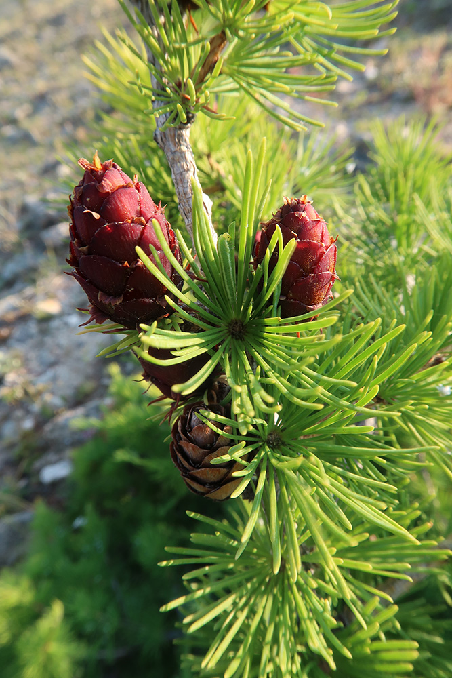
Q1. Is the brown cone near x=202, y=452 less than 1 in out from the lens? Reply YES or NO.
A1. NO.

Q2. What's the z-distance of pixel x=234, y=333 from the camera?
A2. 3 in.

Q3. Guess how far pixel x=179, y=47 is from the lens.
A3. 3 in.

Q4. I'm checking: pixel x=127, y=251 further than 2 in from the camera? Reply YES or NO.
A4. YES.

